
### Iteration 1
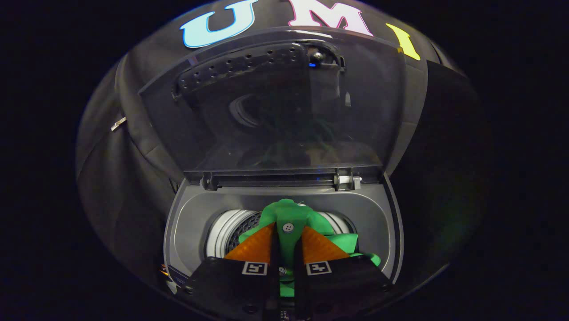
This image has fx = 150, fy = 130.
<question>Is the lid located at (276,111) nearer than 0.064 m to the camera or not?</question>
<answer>nope</answer>
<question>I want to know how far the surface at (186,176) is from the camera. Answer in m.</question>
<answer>Approximately 0.258 m.</answer>

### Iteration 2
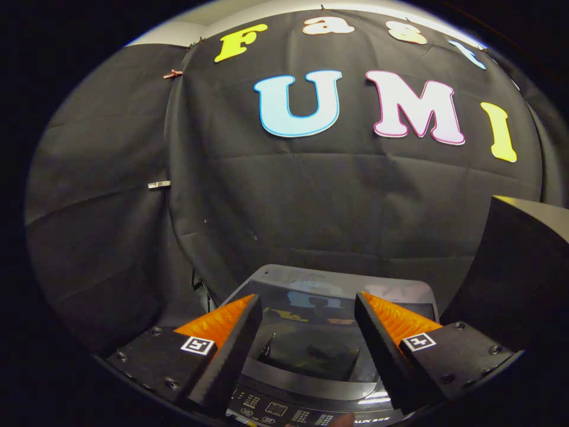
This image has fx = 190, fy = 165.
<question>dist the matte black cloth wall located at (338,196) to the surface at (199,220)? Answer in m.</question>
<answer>Just about 0.510 m.</answer>
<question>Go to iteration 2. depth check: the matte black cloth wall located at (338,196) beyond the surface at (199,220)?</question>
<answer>nope</answer>
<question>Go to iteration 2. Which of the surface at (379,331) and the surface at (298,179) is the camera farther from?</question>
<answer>The farther one is the surface at (298,179).</answer>
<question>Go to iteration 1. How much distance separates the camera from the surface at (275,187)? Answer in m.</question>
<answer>I'd estimate 0.239 m.</answer>
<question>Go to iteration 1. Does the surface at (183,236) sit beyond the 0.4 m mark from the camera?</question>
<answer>nope</answer>
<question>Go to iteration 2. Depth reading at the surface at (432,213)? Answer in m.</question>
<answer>The surface at (432,213) sits about 0.416 m away.</answer>
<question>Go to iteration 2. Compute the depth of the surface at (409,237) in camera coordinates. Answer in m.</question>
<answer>The camera is 0.450 m from the surface at (409,237).</answer>
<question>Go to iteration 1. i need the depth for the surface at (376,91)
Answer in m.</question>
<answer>About 0.122 m from the camera.</answer>
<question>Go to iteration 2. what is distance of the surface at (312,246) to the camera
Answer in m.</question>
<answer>Maybe 0.556 m.</answer>
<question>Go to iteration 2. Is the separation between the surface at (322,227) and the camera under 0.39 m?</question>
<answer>nope</answer>
